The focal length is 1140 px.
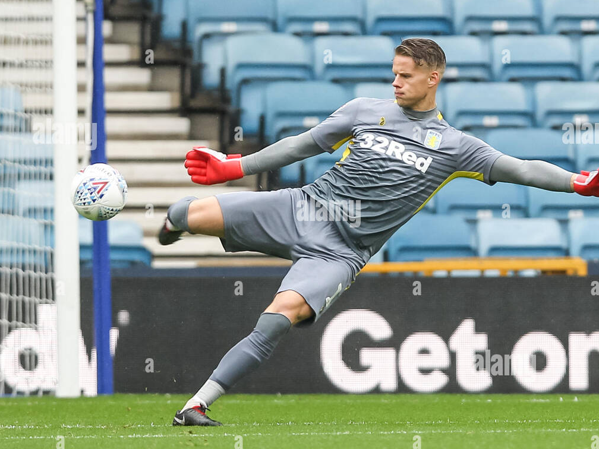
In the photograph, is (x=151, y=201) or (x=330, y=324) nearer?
(x=330, y=324)

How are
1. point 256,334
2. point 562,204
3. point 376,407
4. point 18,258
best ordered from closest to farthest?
point 256,334, point 376,407, point 18,258, point 562,204

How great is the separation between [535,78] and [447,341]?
428 cm

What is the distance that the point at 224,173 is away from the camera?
5389mm

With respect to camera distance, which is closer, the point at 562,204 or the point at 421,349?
the point at 421,349

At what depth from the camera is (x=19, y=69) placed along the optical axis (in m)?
9.26

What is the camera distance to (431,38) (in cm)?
1163

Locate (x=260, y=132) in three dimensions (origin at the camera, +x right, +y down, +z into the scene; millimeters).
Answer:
(-351, -827, 10344)

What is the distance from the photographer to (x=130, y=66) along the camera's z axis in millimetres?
11639

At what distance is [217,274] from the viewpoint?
821 centimetres

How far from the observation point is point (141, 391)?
26.4ft

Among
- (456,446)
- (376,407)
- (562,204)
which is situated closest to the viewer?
(456,446)

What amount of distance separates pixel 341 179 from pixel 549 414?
6.13 ft

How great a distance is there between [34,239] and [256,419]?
118 inches

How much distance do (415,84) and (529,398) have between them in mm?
3012

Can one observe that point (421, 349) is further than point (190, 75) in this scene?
No

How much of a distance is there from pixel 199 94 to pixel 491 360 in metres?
4.50

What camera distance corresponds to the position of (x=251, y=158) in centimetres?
548

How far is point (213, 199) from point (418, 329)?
9.74 feet

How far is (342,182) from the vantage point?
5550 millimetres

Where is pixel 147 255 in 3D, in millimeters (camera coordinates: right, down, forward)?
(-1253, 258, 9486)

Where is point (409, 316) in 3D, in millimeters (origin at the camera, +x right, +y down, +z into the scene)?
(763, 643, 7940)

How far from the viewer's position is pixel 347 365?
26.2 ft
